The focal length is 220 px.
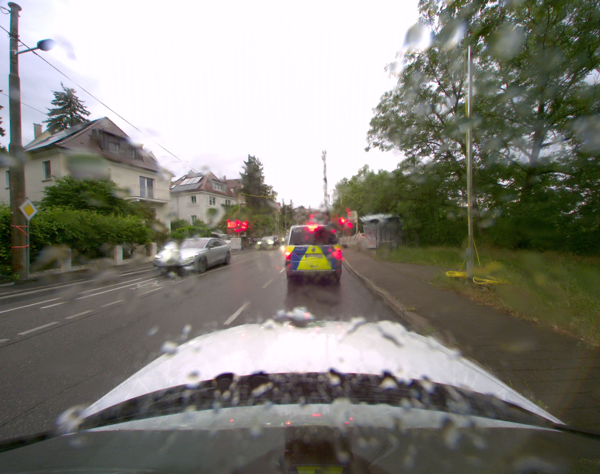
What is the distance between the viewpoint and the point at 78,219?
9.99 metres

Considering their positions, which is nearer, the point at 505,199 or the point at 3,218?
the point at 3,218

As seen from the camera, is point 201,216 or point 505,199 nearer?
point 505,199

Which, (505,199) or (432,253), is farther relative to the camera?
(505,199)

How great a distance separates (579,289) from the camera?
165 inches

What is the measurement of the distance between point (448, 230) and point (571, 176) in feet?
19.3

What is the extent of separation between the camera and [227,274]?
30.2 ft

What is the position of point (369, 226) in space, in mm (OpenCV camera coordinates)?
(5482, -769, 18999)

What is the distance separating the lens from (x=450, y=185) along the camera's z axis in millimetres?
14396

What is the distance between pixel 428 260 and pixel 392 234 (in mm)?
8370

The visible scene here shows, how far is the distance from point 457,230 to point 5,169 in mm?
36839

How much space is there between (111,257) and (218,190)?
93.5ft

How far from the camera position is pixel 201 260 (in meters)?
9.64

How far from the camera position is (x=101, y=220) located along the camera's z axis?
35.9ft

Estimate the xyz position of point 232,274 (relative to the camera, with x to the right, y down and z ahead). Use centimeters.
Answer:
(-299, 161, 936)

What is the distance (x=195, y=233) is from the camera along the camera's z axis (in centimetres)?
1950

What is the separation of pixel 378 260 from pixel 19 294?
1338 cm

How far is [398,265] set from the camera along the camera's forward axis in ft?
33.2

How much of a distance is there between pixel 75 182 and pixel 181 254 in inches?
434

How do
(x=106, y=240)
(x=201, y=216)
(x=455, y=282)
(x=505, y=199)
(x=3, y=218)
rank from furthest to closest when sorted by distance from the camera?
1. (x=201, y=216)
2. (x=505, y=199)
3. (x=106, y=240)
4. (x=3, y=218)
5. (x=455, y=282)

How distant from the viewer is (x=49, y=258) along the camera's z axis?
9.21 m

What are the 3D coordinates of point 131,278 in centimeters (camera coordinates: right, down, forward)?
(-652, 160, 849)

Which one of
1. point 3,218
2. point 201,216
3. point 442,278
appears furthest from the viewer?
point 201,216
